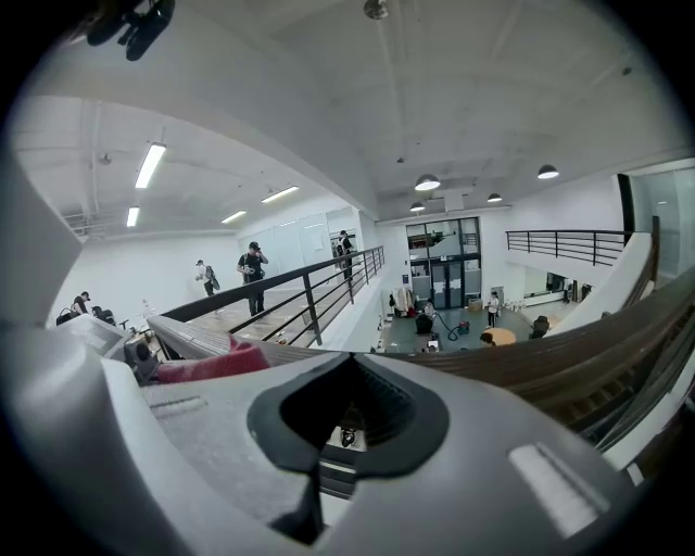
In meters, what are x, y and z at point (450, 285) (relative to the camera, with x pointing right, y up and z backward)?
(4.654, -0.553, -7.267)

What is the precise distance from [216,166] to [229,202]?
7.454ft

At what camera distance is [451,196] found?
4821mm

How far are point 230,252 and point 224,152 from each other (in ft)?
14.450

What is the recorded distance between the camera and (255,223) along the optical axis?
5.589m

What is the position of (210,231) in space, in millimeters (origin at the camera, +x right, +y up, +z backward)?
(-5281, 1538, -4793)

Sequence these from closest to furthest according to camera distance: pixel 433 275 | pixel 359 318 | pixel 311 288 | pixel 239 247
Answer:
pixel 311 288 → pixel 359 318 → pixel 239 247 → pixel 433 275

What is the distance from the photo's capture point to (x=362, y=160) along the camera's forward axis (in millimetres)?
3952

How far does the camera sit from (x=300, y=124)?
1.379 m

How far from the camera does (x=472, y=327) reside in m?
5.513

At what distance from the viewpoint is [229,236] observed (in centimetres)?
573.0

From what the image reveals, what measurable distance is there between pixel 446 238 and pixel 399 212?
2.556 metres

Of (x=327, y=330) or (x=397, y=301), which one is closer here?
(x=327, y=330)

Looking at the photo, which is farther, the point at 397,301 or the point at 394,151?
the point at 397,301

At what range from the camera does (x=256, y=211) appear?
544.9 cm

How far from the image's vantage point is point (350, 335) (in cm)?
191.2

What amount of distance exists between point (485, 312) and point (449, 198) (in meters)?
5.501
